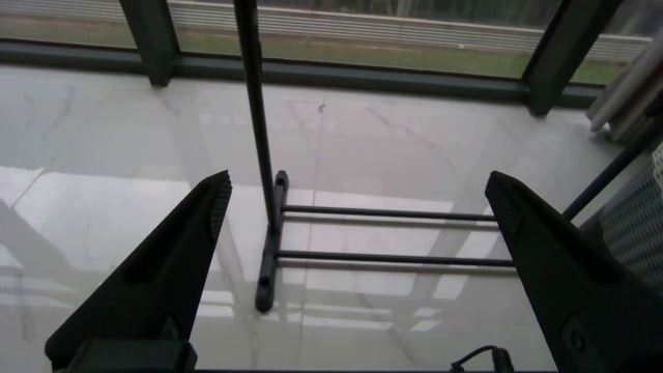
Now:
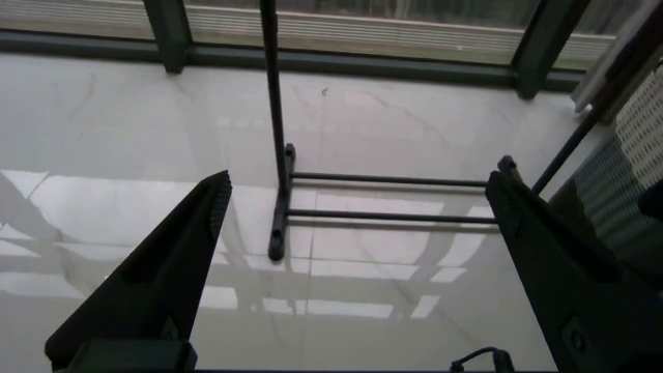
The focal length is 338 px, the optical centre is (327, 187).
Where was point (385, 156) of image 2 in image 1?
[387, 184]
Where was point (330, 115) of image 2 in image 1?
[328, 135]
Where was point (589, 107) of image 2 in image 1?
[607, 126]
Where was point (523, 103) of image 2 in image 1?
[535, 120]
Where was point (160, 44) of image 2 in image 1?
[143, 53]
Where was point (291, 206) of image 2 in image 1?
[282, 247]
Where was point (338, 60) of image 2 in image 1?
[336, 72]
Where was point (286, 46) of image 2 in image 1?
[280, 56]
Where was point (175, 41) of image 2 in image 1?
[160, 51]
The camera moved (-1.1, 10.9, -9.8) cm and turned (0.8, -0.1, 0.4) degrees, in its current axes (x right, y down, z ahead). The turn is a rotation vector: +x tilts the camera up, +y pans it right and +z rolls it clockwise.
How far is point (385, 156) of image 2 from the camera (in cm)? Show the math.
Same point in image 1: (387, 184)
Lens distortion: small
Corrected for the turn = (387, 184) rotated by (-0.8, 0.1, -0.4) degrees = (388, 188)
Shift in y = 188 - 156 = 32 px
Pixels from centre = 188 - 187 = 1 px
Depth = (focal length * move down - pixels from centre * move ahead) / shift = (338 * 10.9 - 1 * (-9.8)) / 32 = (3684.2 - (-9.8)) / 32 = 3694 / 32 = 115.4 cm
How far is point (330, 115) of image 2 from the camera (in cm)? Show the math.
Same point in image 1: (328, 135)
Lens distortion: small
Corrected for the turn = (328, 135) rotated by (-0.8, 0.1, -0.4) degrees = (328, 140)
Shift in y = 140 - 115 = 25 px
Pixels from centre = 140 - 187 = -47 px
Depth = (focal length * move down - pixels from centre * move ahead) / shift = (338 * 10.9 - (-47) * (-9.8)) / 25 = (3684.2 - 460.6) / 25 = 3223.6 / 25 = 128.9 cm
